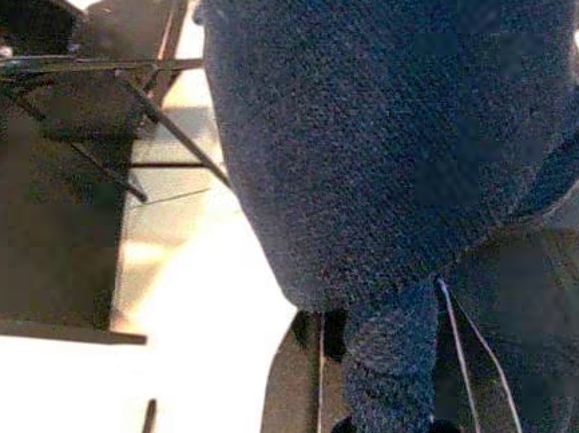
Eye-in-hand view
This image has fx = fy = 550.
the point at <359, 293> camera depth: 6.9 centimetres
the point at <229, 138> distance from viewpoint: 7.7 centimetres
the point at <285, 15> depth (from camera): 6.5 centimetres
distance from camera to the point at <292, 157>: 6.9 centimetres
the point at <229, 138> / the point at <292, 157> distance: 1.2 centimetres
the point at <288, 31> z distance from camera: 6.5 centimetres
